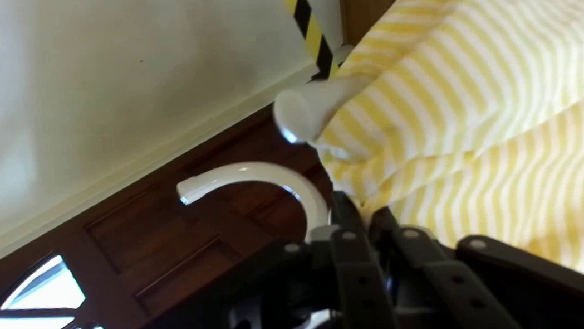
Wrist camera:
closer to viewer point [108, 312] vs the yellow cloth at [483, 87]: The yellow cloth at [483, 87]
distance camera to point [113, 255]: 1214 millimeters
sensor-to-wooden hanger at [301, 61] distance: Not in view
farther target (point [135, 27], point [372, 260]): Point [135, 27]
